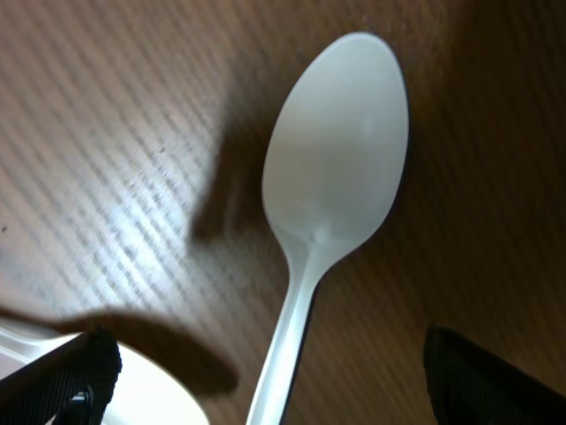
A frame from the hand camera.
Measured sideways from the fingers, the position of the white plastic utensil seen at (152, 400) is 3.8 centimetres left.
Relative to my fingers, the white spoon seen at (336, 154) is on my right.
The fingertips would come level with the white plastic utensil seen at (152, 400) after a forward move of 1.8 centimetres.
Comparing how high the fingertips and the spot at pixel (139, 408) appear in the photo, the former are higher.
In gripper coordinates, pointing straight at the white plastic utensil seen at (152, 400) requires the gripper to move down.
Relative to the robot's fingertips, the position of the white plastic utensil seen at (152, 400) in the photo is lower.
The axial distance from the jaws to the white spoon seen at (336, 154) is 3.3 centimetres.
